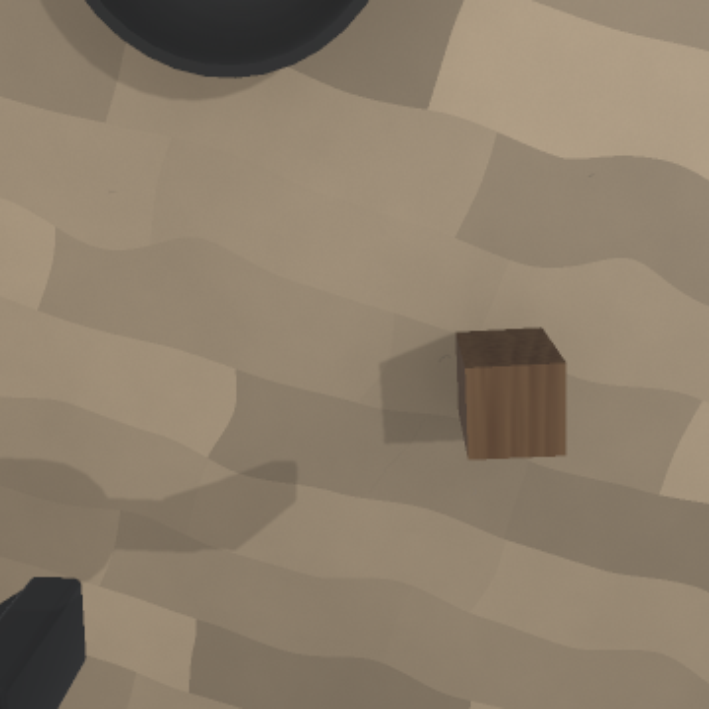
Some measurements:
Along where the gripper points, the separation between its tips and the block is 9.5 centimeters.
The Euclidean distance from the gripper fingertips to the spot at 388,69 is 15.4 centimeters.
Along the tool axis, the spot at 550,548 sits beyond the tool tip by 13.3 centimeters.
